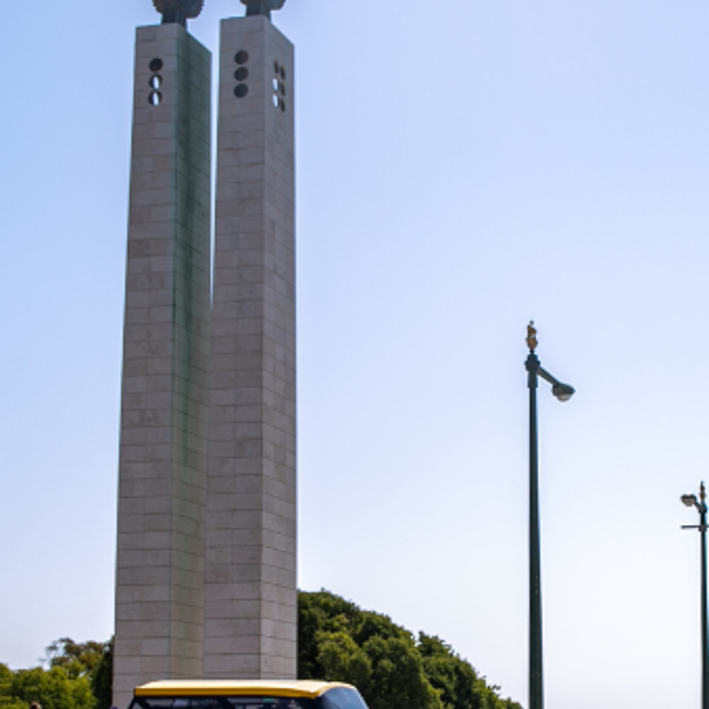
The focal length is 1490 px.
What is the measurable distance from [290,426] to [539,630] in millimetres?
25852

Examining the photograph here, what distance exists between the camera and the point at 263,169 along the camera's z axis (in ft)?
144

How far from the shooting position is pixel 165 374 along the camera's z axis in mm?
43307

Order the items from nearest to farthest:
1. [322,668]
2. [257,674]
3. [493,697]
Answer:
[257,674]
[322,668]
[493,697]

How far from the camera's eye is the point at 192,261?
45074mm

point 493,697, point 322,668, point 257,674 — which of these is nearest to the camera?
point 257,674

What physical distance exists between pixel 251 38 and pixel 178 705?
93.6ft

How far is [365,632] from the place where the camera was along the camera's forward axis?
5709 cm

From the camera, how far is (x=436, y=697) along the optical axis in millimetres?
53710

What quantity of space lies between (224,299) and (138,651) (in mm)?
10238

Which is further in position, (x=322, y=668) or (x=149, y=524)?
(x=322, y=668)

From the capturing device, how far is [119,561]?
4256 centimetres

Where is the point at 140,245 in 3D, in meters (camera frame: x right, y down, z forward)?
(-6.21, -3.17, 44.29)

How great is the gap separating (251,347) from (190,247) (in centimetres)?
429

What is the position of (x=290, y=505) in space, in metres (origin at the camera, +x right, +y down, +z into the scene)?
(-1.85, 4.41, 43.40)

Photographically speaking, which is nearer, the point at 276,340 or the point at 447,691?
the point at 276,340

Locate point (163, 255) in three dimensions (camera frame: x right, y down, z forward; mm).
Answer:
(-5515, -2851, 44004)

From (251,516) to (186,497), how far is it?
2749 millimetres

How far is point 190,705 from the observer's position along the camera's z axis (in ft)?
65.4

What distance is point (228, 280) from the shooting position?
142ft

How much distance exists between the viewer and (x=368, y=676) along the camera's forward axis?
52.3 metres

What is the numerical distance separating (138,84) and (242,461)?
12.0m
